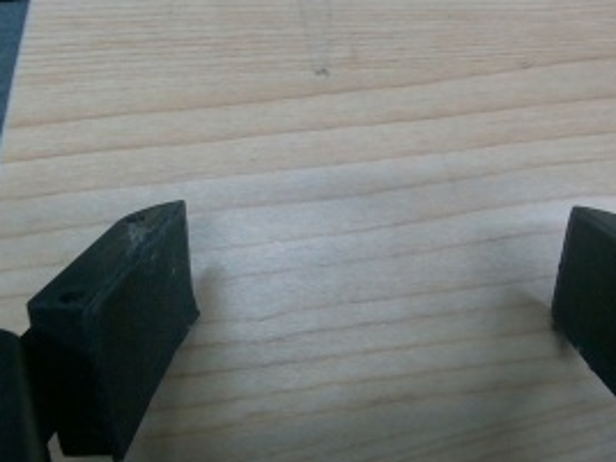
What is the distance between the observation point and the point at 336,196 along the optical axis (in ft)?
0.377

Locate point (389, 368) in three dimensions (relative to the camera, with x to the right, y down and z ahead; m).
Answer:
(0.016, 0.027, 0.098)

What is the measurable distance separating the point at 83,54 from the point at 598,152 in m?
0.138

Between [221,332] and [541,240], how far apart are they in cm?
7.2

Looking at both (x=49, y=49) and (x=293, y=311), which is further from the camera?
(x=49, y=49)

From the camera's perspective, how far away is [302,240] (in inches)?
4.35

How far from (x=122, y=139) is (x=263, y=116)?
1.39 inches

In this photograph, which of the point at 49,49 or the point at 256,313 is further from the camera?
the point at 49,49

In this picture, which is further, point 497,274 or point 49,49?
point 49,49

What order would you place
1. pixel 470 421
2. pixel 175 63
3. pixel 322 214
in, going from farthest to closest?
pixel 175 63 → pixel 322 214 → pixel 470 421

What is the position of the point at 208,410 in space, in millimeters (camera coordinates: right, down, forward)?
(-19, 34, 96)

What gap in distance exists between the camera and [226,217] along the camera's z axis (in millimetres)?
114

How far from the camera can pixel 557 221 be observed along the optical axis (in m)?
0.110

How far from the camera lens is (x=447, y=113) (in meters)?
0.125

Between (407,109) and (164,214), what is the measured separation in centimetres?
7.1

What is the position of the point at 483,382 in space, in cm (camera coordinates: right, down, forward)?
(3.4, 2.9, 9.6)

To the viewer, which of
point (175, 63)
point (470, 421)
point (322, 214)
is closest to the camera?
point (470, 421)

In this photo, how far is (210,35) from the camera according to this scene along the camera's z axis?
140mm

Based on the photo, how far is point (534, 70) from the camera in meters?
0.130

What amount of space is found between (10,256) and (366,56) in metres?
0.100

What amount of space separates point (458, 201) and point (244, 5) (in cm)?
8.5

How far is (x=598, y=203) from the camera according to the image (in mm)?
112

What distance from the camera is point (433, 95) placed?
12.7cm
